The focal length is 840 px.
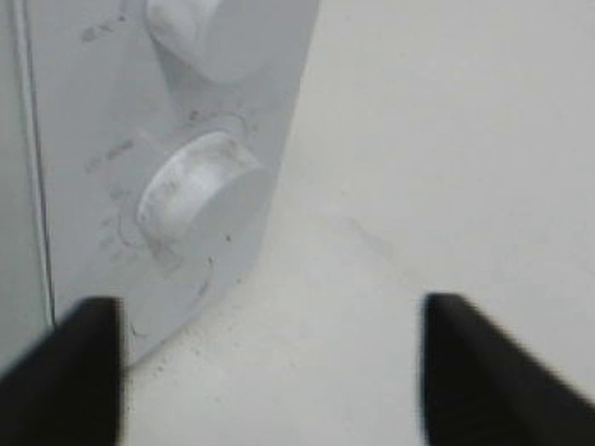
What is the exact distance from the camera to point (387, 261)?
0.374 m

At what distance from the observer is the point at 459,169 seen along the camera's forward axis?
0.410m

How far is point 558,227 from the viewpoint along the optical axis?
397 millimetres

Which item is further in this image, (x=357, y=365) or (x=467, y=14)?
(x=467, y=14)

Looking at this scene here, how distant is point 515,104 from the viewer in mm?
441

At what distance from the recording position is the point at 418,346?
1.172 ft

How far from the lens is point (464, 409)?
104mm

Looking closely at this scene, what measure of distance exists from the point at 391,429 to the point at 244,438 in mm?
55

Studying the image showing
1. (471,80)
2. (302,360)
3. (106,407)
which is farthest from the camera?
(471,80)

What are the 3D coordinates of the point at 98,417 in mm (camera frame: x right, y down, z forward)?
(-25, 24, 108)

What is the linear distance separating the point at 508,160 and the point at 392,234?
79mm

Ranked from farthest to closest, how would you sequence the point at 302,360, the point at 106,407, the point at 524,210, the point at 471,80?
1. the point at 471,80
2. the point at 524,210
3. the point at 302,360
4. the point at 106,407

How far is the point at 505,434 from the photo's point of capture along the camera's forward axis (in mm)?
91

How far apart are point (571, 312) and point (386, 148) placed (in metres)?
0.112

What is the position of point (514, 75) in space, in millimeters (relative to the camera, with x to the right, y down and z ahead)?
(117, -80, 454)

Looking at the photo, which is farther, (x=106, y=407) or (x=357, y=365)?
(x=357, y=365)

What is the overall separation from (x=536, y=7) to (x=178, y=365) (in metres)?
0.305

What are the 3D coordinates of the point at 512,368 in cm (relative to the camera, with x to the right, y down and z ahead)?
(2.4, 1.6, 9.8)

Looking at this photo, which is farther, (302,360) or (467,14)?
(467,14)

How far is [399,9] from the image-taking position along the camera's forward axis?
0.474 m

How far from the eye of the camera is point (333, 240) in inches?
14.80

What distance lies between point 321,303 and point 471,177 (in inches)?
4.15
